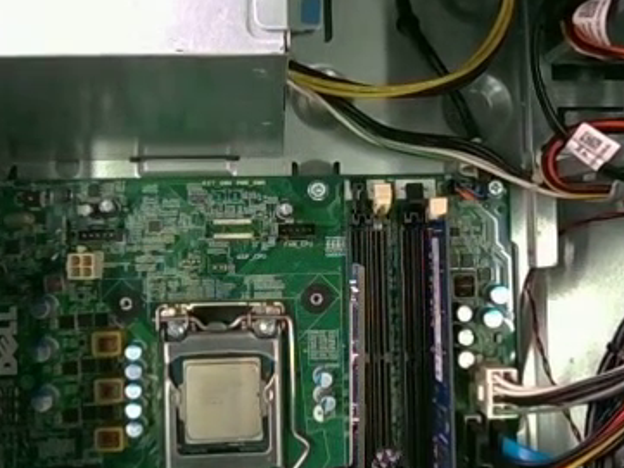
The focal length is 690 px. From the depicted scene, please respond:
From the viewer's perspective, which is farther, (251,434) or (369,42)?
(369,42)

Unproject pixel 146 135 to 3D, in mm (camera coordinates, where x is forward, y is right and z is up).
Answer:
(228, -55, 33)

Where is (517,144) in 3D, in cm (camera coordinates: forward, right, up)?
(28.8, 8.7, 3.8)

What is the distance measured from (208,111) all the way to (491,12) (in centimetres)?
15.7

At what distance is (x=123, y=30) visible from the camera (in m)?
0.132

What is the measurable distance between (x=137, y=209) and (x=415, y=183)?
111mm

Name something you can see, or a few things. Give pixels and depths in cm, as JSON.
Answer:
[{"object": "motherboard", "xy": [12, 323], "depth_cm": 26.8}, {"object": "processor lid", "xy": [222, 399], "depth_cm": 26.5}]

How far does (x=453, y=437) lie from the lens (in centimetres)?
25.7

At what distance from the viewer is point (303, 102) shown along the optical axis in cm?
28.4

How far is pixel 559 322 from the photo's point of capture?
29.2 centimetres

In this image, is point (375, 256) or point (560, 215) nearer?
point (375, 256)

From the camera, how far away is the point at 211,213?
0.273 meters

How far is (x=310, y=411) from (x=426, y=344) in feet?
0.174

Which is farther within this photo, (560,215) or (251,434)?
(560,215)

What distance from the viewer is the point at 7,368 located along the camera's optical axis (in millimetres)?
268

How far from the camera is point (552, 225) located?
0.285 m

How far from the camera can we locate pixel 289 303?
273 millimetres

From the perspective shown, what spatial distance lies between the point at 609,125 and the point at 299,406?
15.5 cm
